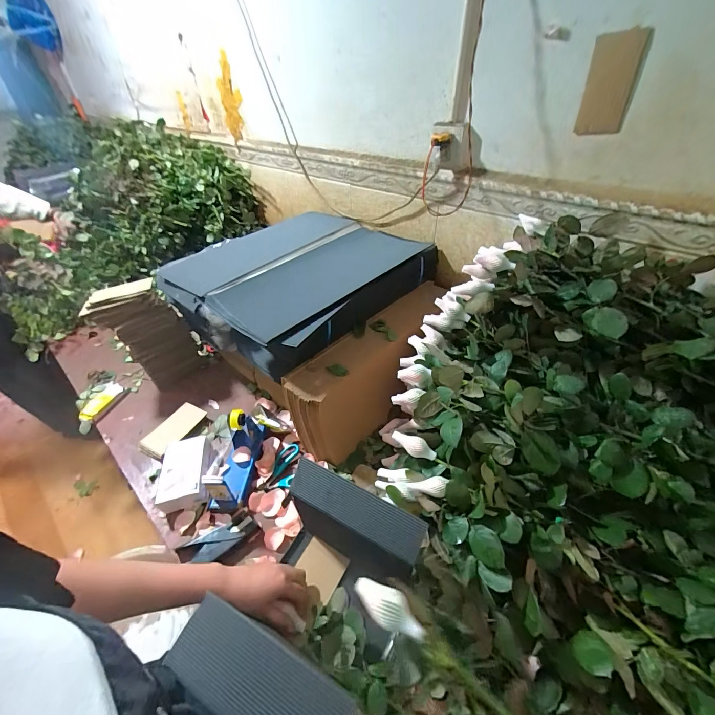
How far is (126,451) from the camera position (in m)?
0.822

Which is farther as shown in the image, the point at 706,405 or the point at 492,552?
the point at 706,405

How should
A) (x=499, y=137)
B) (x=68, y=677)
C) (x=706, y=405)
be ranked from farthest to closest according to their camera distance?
(x=499, y=137)
(x=706, y=405)
(x=68, y=677)

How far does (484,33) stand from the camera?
62.4cm

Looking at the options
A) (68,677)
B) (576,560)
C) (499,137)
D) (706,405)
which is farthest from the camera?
(499,137)

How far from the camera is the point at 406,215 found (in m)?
0.987

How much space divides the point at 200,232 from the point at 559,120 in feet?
4.342

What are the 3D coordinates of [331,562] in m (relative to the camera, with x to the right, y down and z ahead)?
(-0.047, 0.366, 0.585)

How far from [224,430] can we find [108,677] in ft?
2.198

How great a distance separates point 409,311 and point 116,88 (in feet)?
7.448

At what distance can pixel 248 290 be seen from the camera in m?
0.879

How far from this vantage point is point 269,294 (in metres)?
0.897

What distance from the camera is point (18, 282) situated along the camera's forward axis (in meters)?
1.302

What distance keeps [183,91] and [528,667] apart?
2114 millimetres

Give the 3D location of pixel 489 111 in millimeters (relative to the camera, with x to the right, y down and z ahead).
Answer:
(292, -546, 728)

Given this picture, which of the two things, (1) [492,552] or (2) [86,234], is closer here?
(1) [492,552]

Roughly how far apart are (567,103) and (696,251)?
1.212 ft

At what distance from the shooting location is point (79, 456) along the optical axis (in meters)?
1.906

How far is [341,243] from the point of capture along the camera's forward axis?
95.6 centimetres

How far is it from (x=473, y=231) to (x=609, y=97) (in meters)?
0.345

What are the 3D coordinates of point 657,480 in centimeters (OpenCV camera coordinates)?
(39.3, 16.2, 42.9)

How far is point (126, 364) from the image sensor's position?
1.051 meters

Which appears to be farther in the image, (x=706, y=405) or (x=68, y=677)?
(x=706, y=405)
